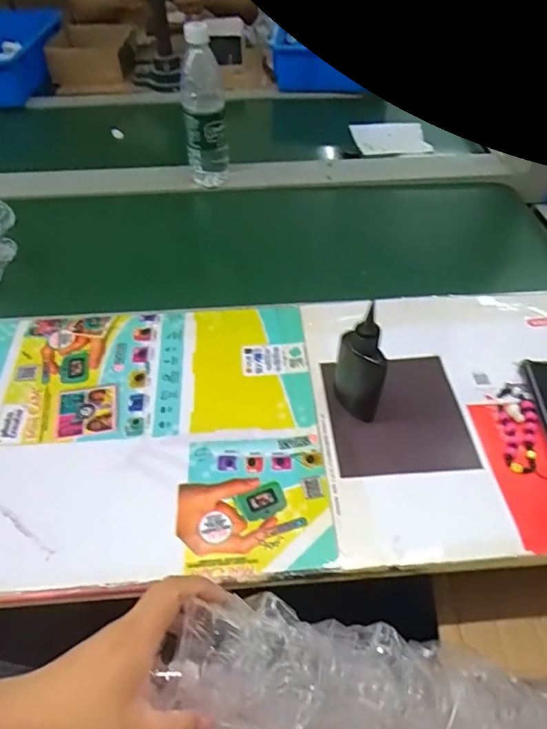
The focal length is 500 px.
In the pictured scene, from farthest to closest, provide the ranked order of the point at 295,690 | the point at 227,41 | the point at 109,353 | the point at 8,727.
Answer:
the point at 227,41, the point at 109,353, the point at 295,690, the point at 8,727

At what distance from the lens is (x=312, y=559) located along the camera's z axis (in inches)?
17.02

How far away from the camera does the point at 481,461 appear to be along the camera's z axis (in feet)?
1.626

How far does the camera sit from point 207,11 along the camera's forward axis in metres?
1.229

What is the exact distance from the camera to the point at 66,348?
593mm

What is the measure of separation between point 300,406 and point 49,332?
31.6cm

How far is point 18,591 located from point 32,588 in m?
0.010

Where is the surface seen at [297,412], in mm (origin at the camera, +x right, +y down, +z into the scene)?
(25, 51, 535)

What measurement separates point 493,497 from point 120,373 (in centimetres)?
40.8

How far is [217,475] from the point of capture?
483 millimetres

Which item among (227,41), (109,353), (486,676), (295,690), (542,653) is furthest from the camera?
(227,41)

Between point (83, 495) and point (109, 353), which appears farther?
point (109, 353)

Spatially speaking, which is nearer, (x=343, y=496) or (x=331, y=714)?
(x=331, y=714)

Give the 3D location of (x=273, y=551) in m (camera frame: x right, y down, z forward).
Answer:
(0.000, 0.162, 0.436)

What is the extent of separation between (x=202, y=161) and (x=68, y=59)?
0.705 meters

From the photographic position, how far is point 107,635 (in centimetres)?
33.5

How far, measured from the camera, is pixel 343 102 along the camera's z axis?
1.184 metres

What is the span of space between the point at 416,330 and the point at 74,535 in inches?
17.71

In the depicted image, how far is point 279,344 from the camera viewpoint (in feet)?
1.969

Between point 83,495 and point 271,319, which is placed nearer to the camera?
point 83,495

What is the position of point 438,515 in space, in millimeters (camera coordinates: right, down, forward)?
(150, 137, 458)

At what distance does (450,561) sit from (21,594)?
360 mm

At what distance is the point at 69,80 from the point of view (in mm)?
1234
